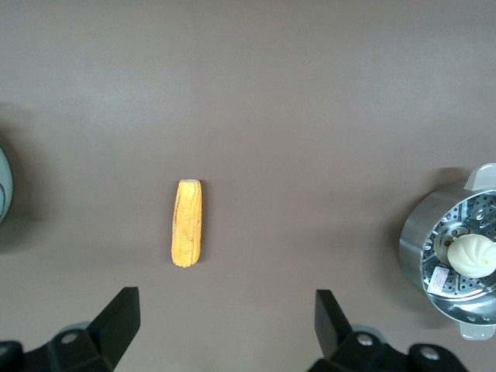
(1) How far ahead, along the approach direction, is the corn from the gripper fingers?
Solution: ~0.348 m.
(2) Hey, is the hand aimed at the corn to within about 0.05 m? Write 1 for yes and 0 for no.
Solution: 0
